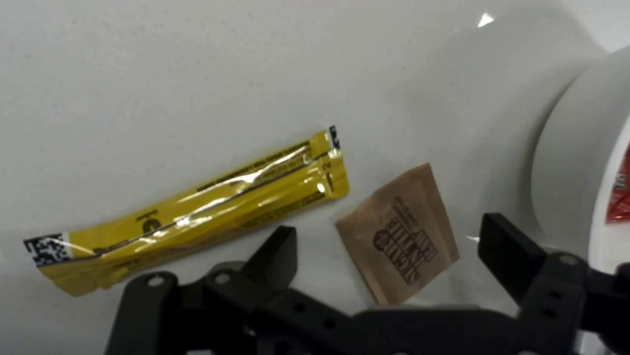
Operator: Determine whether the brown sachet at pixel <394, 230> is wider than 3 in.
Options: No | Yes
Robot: No
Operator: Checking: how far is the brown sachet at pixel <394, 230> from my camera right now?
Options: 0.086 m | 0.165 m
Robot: 0.165 m
